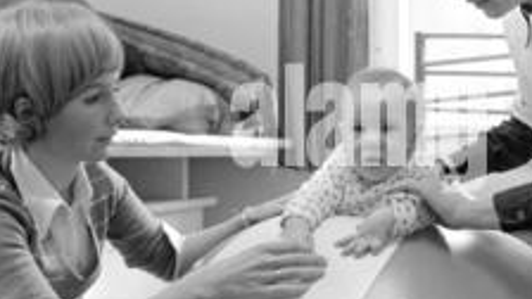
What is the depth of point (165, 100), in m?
2.74
